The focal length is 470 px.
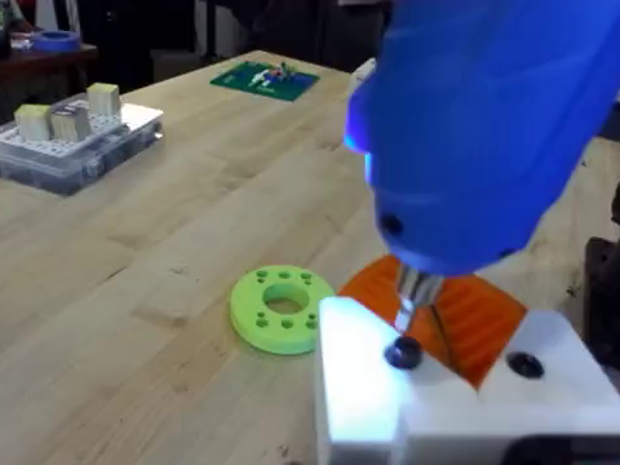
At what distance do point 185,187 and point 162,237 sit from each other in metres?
0.097

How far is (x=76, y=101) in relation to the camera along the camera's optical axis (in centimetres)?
58.2

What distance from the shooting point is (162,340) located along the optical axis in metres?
0.352

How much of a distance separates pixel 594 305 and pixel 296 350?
10.92 inches

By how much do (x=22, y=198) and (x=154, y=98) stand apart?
31.9 cm

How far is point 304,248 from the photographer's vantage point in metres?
0.468

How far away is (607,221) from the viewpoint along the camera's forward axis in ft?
1.927

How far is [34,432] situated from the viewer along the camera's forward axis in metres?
0.284

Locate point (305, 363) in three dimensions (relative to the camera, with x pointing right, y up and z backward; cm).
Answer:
(-0.3, -9.8, -35.0)

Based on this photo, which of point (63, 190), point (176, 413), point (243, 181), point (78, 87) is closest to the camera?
point (176, 413)

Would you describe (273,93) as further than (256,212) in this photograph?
Yes

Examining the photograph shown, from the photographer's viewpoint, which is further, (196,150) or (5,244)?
(196,150)

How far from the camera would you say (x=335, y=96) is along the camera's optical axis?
0.845 m

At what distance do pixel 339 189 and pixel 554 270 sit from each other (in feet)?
0.821

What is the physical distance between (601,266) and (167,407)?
0.427 m

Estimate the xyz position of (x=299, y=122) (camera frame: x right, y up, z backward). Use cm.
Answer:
(-1.7, 17.2, -73.3)

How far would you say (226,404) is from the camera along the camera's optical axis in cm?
31.5

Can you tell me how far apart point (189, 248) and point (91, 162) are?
0.540ft

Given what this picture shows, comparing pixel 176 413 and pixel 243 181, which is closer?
pixel 176 413

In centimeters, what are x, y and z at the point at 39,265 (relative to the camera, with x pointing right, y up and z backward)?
(-23.6, -2.9, -40.4)

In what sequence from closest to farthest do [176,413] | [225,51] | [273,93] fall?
[176,413]
[273,93]
[225,51]

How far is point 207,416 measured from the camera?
30.6 centimetres

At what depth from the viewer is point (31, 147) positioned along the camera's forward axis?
493 millimetres
